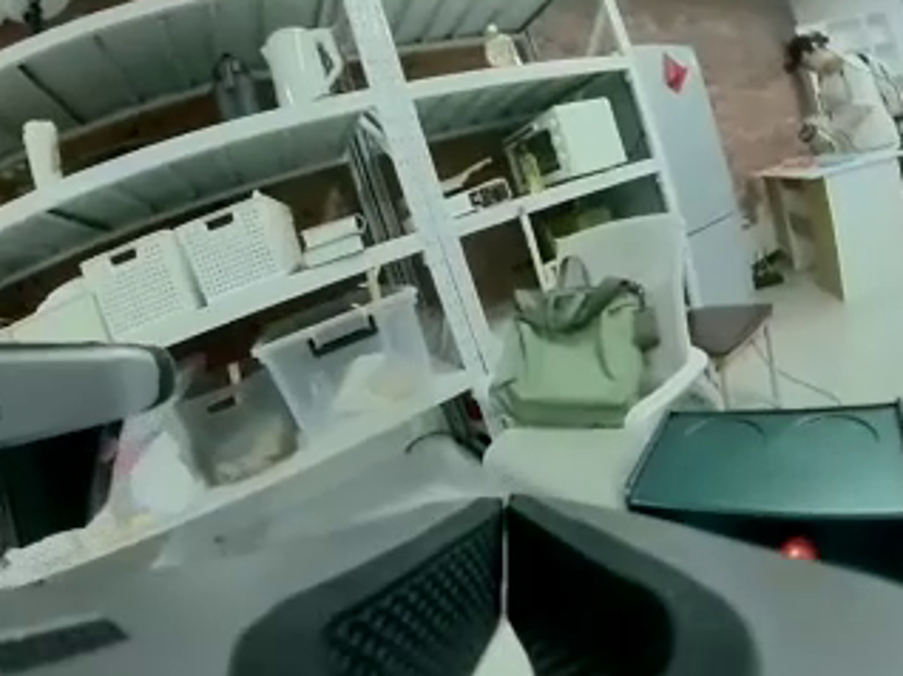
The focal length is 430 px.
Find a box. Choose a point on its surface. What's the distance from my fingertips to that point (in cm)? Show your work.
Where the fingertips would meet: pixel (474, 481), depth ≈ 10.7 cm
Box: pixel (362, 362), depth ≈ 104.5 cm
Ahead = object depth - fingertip depth = 104.5 - 10.7 = 93.8 cm
Right of the fingertips ≈ -34.4 cm
Down from the fingertips ≈ 15.6 cm
Straight-line distance = √(ahead² + right² + down²) = √(93.8² + (-34.4)² + 15.6²) = 101.1 cm
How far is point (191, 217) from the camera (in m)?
1.35
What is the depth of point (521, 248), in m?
2.01
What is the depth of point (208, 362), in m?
1.31
